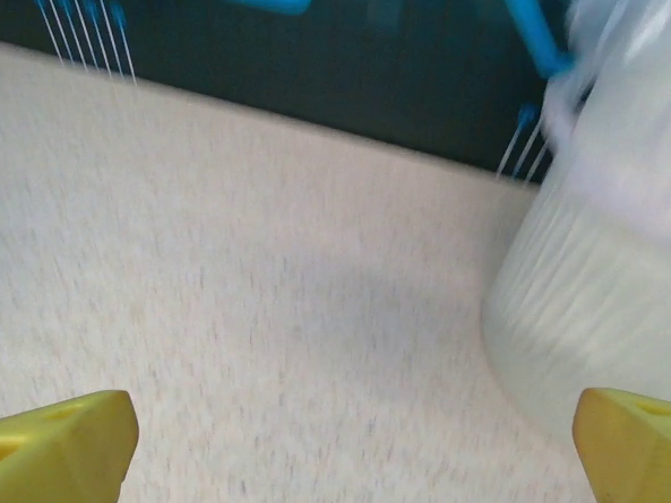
Find the distance between the spot at <172, 424> and the camera.
33.5 cm
What's the range from the camera to the spot at <568, 396>?
30.3 cm
Need to know if the spot at <488, 283> is further from the camera than the spot at <317, 173>.
nope
how far away is the spot at <591, 318> from the camera in this shot
25.0 cm
Checking: how far is the spot at <77, 174> from my camera right now?
48.3 cm
Any idea how far the spot at <48, 29> is from the spot at <77, 174>?
25.0 cm
From the viewpoint of this shot, is the spot at <48, 29> under 32 cm away?
nope
